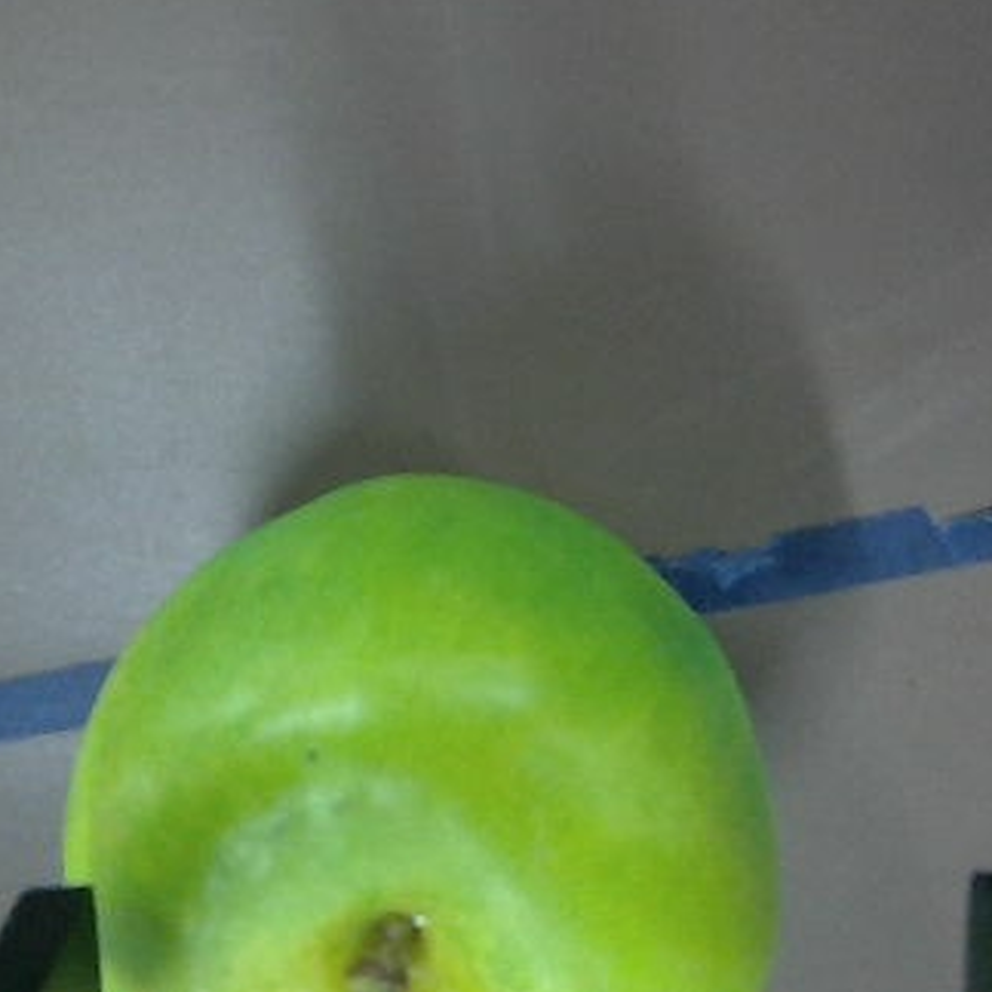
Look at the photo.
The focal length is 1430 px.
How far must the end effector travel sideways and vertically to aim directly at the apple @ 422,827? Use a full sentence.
Along its own axes, the gripper should go toward the apple @ 422,827 by 1.1 cm to the left and 1.6 cm up.
